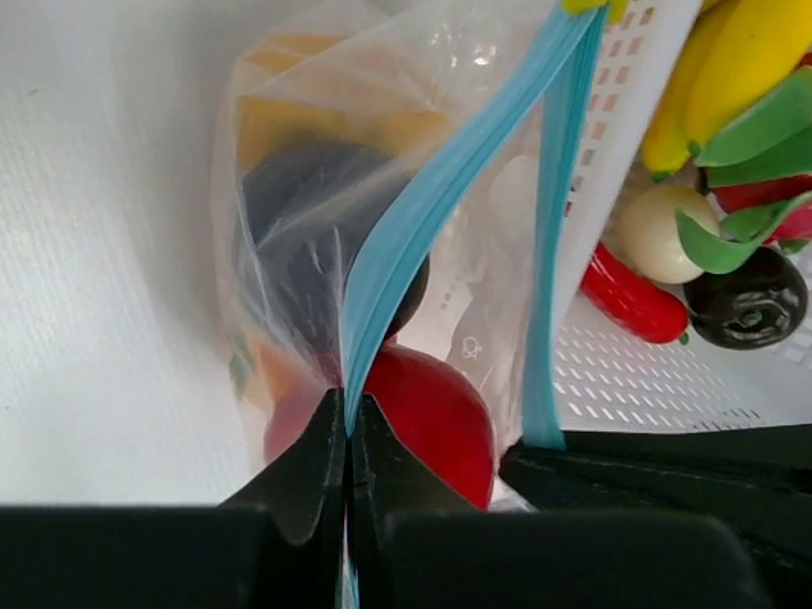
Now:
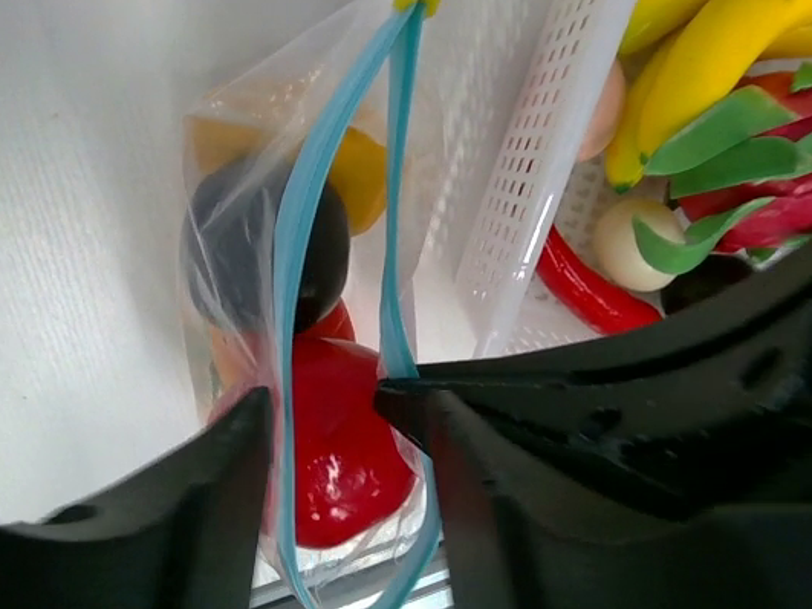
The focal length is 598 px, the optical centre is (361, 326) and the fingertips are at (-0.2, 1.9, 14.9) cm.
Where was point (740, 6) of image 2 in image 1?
out of view
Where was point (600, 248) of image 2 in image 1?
[626, 237]
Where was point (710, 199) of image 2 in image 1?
[754, 189]
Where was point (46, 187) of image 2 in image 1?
[26, 174]
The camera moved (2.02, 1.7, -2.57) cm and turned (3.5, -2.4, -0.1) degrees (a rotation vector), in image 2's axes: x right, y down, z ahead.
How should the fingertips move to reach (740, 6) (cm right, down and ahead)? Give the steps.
Match in image 1: out of view, so can't triangulate
Depth by eye ~ 26.4 cm
Right of the camera ~ 17.0 cm
Down from the camera ~ -14.3 cm
Offset = (right, down, depth) - fingertips = (17.0, -14.3, 26.4) - (-0.2, 1.9, 14.9) = (17.2, -16.2, 11.5) cm
If I closed now, would that point be between the fingertips? no
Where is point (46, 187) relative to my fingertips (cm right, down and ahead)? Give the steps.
Match in image 1: (26, 174)
Lens distortion: small
Corrected for the turn = (26, 174) rotated by (-3.5, 2.4, 0.1) degrees = (63, 215)
Shift in y = 215 - 187 = 28 px
Pixels from centre = 215 - 326 = -111 px
Depth = (focal length * move down - pixels from centre * move ahead) / shift = (598 * 1.7 - (-111) * (-2.57)) / 28 = (1016.6 - 285.27) / 28 = 731.33 / 28 = 26.1 cm
Right of the camera ~ -13.9 cm
Down from the camera ~ -6.2 cm
Offset = (right, down, depth) - fingertips = (-13.9, -6.2, 26.1) - (-0.2, 1.9, 14.9) = (-13.7, -8.1, 11.2) cm
If I closed now, would that point be between the fingertips? no
